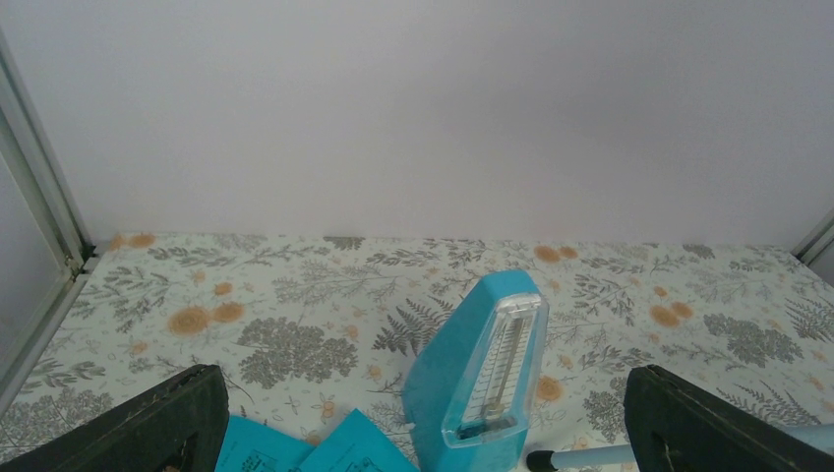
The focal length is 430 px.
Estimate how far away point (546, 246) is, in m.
0.676
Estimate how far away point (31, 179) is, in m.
0.464
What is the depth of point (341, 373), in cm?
44.6
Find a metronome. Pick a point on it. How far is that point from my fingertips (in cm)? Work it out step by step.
Where the fingertips would meet: at (426, 388), depth ≈ 9.5 cm
Metronome: at (473, 376), depth ≈ 32.1 cm
Ahead = object depth - fingertip depth = 32.1 - 9.5 = 22.6 cm
Right of the fingertips ≈ 3.9 cm
Down from the fingertips ≈ 7.2 cm
Straight-line distance = √(ahead² + right² + down²) = √(22.6² + 3.9² + 7.2²) = 24.0 cm
